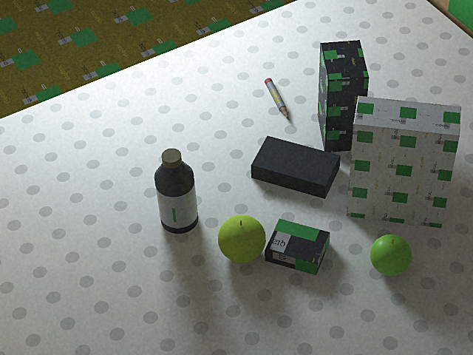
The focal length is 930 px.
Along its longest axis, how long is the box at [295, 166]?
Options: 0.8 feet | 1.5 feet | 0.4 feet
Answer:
0.4 feet
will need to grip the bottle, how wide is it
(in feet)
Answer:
0.2 feet
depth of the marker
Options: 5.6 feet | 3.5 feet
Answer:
5.6 feet
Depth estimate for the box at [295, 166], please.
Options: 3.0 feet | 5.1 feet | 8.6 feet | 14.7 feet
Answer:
5.1 feet
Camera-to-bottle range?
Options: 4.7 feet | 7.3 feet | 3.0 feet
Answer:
4.7 feet
